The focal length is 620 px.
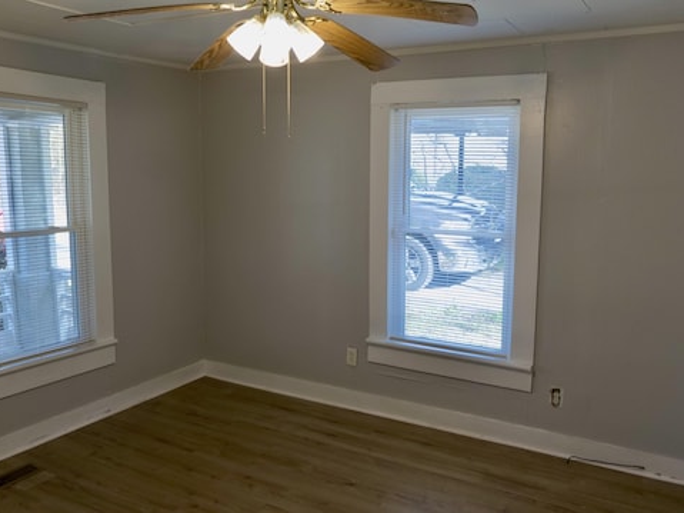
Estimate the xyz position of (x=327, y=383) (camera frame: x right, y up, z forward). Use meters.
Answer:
(-0.10, -0.87, 4.22)

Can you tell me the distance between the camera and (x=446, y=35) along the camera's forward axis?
10.6 feet

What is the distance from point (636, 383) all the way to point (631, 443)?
327 millimetres

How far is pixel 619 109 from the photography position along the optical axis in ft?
10.4

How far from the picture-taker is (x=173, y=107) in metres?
4.25

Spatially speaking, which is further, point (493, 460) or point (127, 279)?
point (127, 279)

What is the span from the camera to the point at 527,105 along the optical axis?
10.9 ft

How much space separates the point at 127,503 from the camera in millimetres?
2940

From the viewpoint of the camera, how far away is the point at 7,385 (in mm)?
3366

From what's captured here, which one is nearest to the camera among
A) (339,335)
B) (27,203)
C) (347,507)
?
(347,507)

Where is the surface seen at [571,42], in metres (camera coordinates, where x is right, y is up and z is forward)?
(1.19, 1.11, 3.23)

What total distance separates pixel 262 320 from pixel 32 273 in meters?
1.55

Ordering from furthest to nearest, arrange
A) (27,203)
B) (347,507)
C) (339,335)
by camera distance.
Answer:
(339,335) > (27,203) > (347,507)

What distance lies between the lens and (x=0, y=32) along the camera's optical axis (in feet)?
10.4

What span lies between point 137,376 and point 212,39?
2.26m

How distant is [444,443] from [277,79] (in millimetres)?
2552

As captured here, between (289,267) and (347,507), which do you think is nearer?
(347,507)

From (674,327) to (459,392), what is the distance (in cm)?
123

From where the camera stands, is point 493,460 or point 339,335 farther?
point 339,335

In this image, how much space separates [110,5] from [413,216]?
6.58ft

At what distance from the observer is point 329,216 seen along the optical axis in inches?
160

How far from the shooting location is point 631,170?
3.16 meters

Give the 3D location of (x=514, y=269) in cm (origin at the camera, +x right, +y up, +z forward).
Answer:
(97, -7, 348)
